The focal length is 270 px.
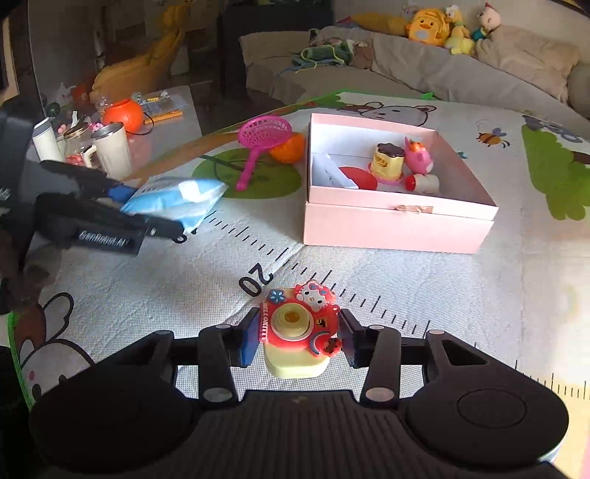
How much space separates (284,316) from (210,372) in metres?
0.066

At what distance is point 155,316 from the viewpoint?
0.210m

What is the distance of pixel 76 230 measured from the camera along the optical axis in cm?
13.4

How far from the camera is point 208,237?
278 millimetres

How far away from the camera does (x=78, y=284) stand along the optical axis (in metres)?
0.222

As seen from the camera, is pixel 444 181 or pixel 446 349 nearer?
pixel 446 349

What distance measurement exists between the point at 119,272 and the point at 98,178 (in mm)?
98

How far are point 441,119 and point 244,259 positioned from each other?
607 millimetres

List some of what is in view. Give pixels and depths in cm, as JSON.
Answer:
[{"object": "play mat", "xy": [155, 291], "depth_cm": 22.8}]

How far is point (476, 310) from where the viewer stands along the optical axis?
222 millimetres

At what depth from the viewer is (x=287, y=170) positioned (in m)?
0.372

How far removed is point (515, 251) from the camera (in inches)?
10.72

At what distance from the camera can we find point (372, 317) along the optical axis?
221 millimetres

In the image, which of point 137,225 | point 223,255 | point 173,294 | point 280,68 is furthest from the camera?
point 280,68

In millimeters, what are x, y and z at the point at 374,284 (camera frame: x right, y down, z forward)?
(68, 33, 244)

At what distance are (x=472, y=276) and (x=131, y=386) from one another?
0.301 m

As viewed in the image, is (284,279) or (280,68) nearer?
(284,279)

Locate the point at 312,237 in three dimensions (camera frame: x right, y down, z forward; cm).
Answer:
(1.2, -1.0, 26.8)
